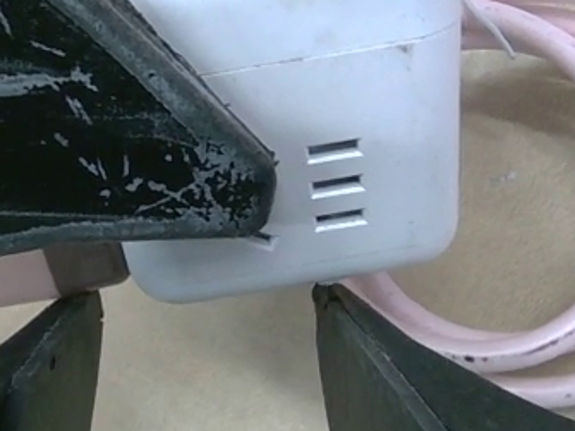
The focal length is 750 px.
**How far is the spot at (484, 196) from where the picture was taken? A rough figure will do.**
8 inches.

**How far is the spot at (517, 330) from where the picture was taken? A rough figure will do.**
7 inches.

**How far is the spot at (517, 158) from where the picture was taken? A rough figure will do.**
8 inches.

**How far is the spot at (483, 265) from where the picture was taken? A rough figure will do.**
8 inches.

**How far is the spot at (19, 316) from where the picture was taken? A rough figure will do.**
10 inches.

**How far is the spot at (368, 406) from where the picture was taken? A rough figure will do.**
4 inches.

